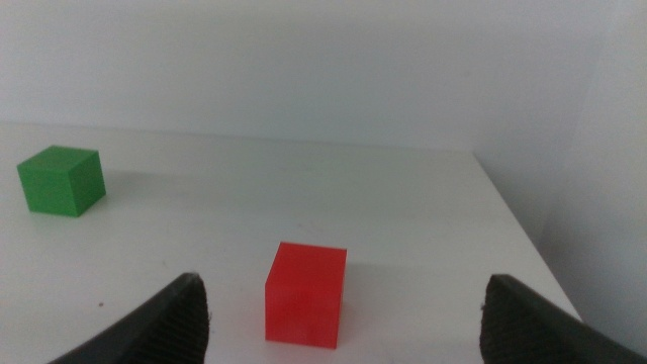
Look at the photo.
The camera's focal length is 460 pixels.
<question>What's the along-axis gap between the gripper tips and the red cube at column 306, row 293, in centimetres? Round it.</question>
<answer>16 centimetres</answer>
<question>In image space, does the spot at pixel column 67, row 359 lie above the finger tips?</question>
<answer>no</answer>
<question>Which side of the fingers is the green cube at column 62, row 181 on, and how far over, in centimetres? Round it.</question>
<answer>left 25 centimetres</answer>
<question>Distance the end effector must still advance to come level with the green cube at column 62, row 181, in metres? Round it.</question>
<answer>0.30 metres</answer>
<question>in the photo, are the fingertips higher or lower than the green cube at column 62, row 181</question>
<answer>lower</answer>
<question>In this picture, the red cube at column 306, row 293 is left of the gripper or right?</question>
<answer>left</answer>
